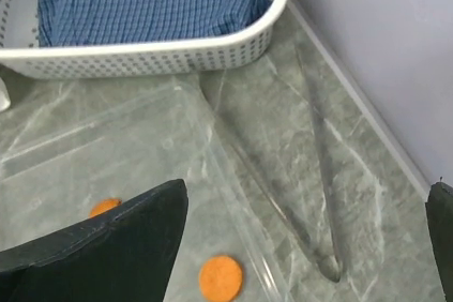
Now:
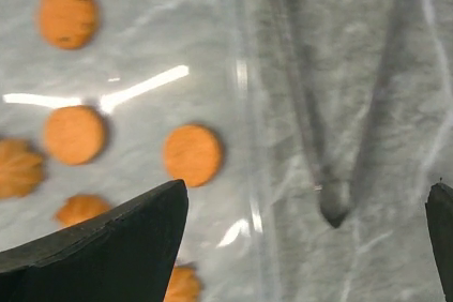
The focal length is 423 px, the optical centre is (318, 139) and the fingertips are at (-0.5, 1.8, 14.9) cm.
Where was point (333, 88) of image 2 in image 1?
[300, 198]
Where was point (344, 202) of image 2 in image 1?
[337, 269]
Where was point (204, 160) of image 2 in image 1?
[230, 278]
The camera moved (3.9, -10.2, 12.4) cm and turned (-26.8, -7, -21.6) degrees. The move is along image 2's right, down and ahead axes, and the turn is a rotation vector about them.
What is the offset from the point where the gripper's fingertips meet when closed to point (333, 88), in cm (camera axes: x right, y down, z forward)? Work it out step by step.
Match in image 1: (300, 198)
Lens distortion: small
Without the rotation = (300, 198) rotated by (26.8, 7, 21.6) degrees = (369, -2)
Disparity in y = -2 - 88 = -90 px
Pixels from centre = -2 - 139 = -141 px
Depth = (focal length * move down - pixels from centre * move ahead) / disparity = (423 * (-10.2) - (-141) * 12.4) / (-90) = (-4314.6 - (-1748.4)) / (-90) = -2566.2 / (-90) = 28.5 cm
Right of the camera = (x - centre x) * depth / focal length = (333 - 318) * 28.5 / 423 = 1.0 cm
Down from the camera = (y - centre y) * depth / focal length = (88 - 139) * 28.5 / 423 = -3.4 cm
Offset = (right, down, depth) - fingertips = (1.0, -3.4, 28.5) - (-0.5, 1.8, 14.9) = (1.5, -5.2, 13.6) cm
Between the fingers? no
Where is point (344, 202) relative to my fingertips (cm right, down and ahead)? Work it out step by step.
Match in image 1: (337, 269)
Lens distortion: small
Without the rotation = (337, 269) rotated by (26.8, 7, 21.6) degrees = (376, 79)
Disparity in y = 79 - 202 = -123 px
Pixels from centre = 79 - 139 = -60 px
Depth = (focal length * move down - pixels from centre * move ahead) / disparity = (423 * (-10.2) - (-60) * 12.4) / (-123) = (-4314.6 - (-744)) / (-123) = -3570.6 / (-123) = 29.0 cm
Right of the camera = (x - centre x) * depth / focal length = (344 - 318) * 29.0 / 423 = 1.8 cm
Down from the camera = (y - centre y) * depth / focal length = (202 - 139) * 29.0 / 423 = 4.3 cm
Offset = (right, down, depth) - fingertips = (1.8, 4.3, 29.0) - (-0.5, 1.8, 14.9) = (2.3, 2.5, 14.1) cm
Between the fingers? no
